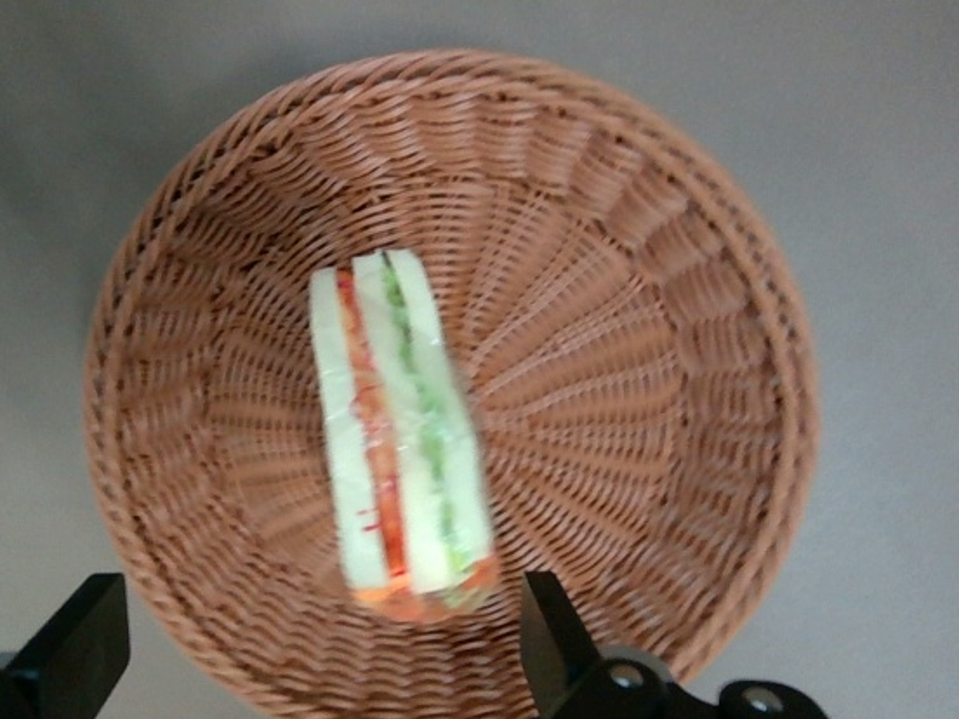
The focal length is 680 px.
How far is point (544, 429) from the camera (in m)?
0.30
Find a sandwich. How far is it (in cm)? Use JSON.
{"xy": [400, 438], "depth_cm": 22.5}
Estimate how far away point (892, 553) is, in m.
0.31
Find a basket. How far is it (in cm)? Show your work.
Position in the image: (629, 386)
Endpoints: (109, 526), (787, 268)
Size in pixels = sqrt((787 - 109)^2 + (526 - 268)^2) = 725 px
True size ≈ 29.0 cm
Depth = focal length * true size / size in pixels = 680 * 29.0 / 725 = 27.2 cm
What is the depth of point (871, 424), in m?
0.30
